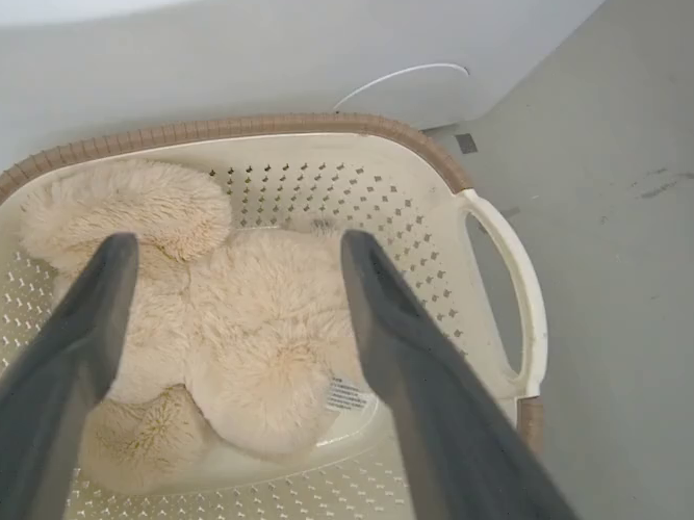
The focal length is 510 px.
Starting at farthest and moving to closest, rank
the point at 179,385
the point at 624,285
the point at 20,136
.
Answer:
the point at 624,285
the point at 179,385
the point at 20,136

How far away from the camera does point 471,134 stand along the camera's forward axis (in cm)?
51.4

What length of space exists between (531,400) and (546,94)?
37.2 cm

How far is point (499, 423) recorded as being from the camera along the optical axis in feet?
0.23

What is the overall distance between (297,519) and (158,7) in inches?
11.14

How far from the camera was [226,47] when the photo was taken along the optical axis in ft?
0.82

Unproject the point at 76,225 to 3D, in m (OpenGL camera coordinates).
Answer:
(-0.153, 0.019, -0.266)

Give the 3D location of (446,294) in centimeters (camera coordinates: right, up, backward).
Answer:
(6.3, -2.2, -35.2)

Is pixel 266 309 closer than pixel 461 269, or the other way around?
pixel 266 309

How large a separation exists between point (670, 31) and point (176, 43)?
0.61 m

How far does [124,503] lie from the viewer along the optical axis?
305 mm

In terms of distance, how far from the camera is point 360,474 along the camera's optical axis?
0.35 metres

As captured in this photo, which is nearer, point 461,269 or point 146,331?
point 146,331

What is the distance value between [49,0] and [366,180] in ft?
0.76

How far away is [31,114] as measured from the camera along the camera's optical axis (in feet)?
0.82

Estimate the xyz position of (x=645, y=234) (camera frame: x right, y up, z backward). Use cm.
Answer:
(28.0, 2.6, -53.3)

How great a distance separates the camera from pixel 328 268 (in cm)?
31.7

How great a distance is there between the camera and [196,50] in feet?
0.80

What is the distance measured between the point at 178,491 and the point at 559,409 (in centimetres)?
31.3

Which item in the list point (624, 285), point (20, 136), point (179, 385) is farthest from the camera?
point (624, 285)

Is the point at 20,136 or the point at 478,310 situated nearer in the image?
the point at 20,136

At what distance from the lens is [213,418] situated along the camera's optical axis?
0.30m

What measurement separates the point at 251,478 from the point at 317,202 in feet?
0.66
